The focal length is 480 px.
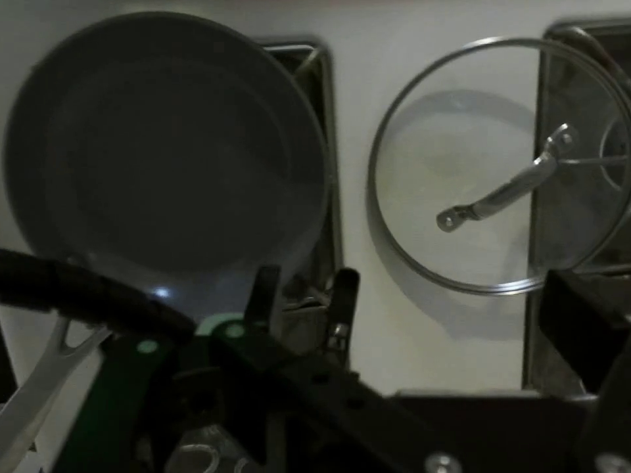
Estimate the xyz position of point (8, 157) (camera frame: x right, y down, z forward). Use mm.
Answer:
(-197, -51, 313)

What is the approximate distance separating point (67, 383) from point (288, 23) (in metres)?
0.370

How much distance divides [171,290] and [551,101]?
34.6 cm

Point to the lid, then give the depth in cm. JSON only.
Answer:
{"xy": [506, 190], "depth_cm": 37.8}

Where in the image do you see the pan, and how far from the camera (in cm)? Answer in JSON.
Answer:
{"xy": [161, 151], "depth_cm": 35.0}

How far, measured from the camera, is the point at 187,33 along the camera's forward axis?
0.298 meters

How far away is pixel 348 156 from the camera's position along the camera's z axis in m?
0.402

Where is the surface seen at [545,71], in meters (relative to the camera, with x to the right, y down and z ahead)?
(0.189, -0.136, 0.396)

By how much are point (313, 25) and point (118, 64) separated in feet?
0.481

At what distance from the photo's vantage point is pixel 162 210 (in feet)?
1.192

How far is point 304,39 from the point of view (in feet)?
1.225

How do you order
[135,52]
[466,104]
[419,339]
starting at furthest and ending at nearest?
[419,339] → [466,104] → [135,52]

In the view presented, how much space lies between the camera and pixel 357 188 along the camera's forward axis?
41.0 cm

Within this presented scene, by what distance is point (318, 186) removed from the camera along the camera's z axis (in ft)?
1.068

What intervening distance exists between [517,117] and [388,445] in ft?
1.281

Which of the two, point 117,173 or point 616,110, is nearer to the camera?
point 117,173

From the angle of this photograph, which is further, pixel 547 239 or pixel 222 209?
pixel 547 239

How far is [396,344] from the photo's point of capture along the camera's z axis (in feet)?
1.495

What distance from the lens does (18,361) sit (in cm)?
42.8
